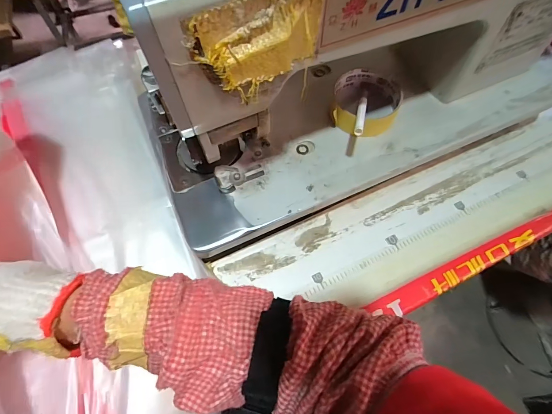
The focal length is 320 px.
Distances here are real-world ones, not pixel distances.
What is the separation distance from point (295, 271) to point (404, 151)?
186 mm

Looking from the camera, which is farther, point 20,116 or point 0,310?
point 20,116

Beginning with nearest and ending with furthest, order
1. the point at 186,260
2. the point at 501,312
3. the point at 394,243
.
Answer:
1. the point at 186,260
2. the point at 394,243
3. the point at 501,312

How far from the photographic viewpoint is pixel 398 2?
23.4 cm

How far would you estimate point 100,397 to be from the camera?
0.275 meters

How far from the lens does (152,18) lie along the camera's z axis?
17.5 centimetres

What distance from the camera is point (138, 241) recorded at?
0.338 m

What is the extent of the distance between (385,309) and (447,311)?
2.991 ft

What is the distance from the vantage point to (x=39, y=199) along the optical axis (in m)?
0.309

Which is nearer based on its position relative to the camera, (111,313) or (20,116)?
(111,313)

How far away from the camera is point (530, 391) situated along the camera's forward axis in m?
0.990

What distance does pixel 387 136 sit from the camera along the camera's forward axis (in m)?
0.369

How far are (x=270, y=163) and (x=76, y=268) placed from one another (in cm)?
23.1

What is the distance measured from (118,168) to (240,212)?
162 mm

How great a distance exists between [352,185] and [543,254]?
0.678m

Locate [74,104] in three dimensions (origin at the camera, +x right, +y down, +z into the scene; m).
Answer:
(-0.258, -0.131, 0.403)

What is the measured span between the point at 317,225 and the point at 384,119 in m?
0.148

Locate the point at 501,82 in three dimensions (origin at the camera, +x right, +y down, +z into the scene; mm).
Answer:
(287, -158, 402)

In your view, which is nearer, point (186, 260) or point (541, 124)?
point (186, 260)

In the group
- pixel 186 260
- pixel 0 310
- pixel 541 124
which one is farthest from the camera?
pixel 541 124

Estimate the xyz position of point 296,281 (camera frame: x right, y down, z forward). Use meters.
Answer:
(0.023, 0.084, 0.355)

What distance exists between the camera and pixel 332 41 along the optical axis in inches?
9.43

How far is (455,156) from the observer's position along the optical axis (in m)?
0.416
